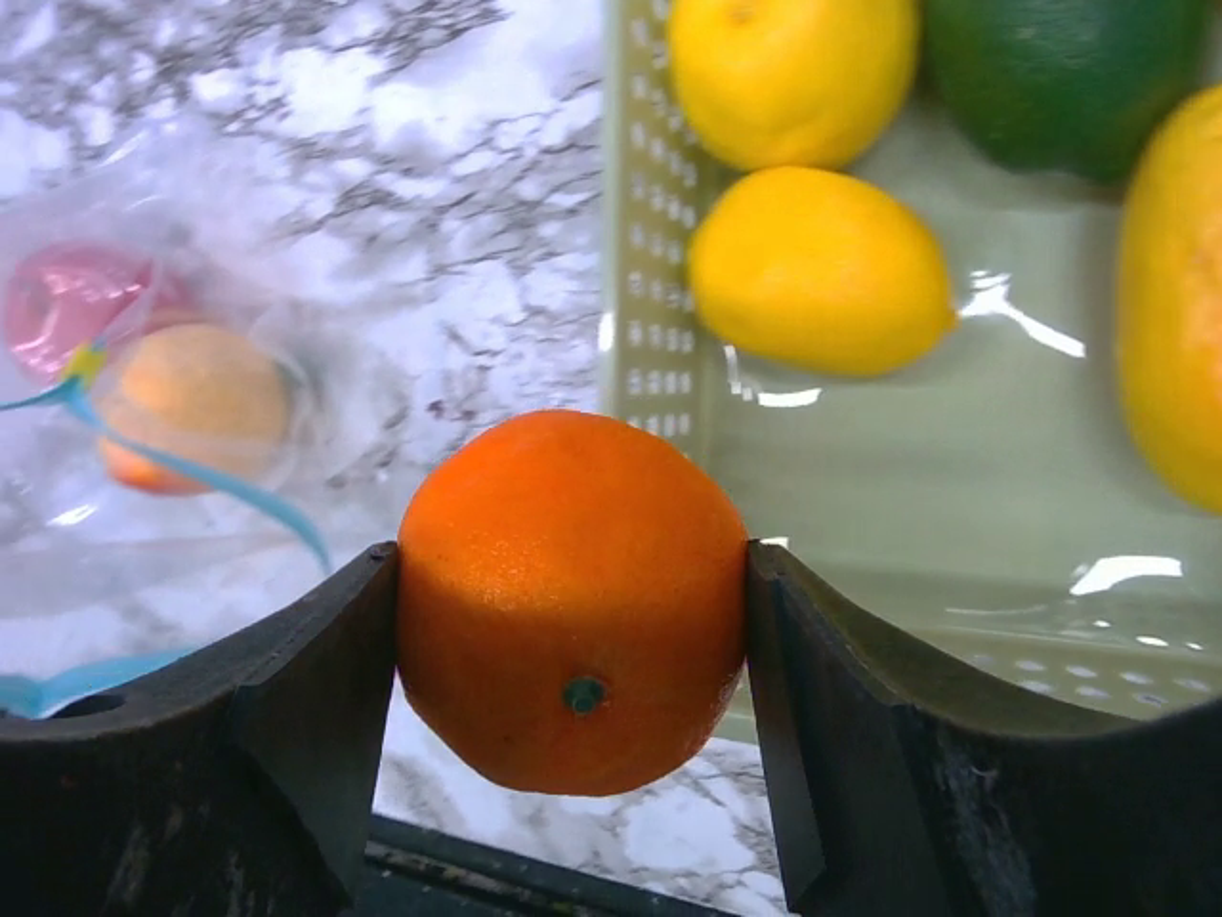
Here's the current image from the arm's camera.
In this photo, the way the slotted basket located at column 969, row 495 must go, left or right, to reach the big yellow fruit located at column 783, row 81 is left.
In the camera's frame, moving the orange located at column 575, row 554 to where the slotted basket located at column 969, row 495 is takes 13 centimetres right, 0 centimetres up and 15 centimetres forward.
For the orange located at column 575, row 554 versus the big yellow fruit located at column 783, row 81 in the camera frame, the vertical direction is down.
the depth move for the orange located at column 575, row 554 to reach the big yellow fruit located at column 783, row 81, relative to the camera, is farther
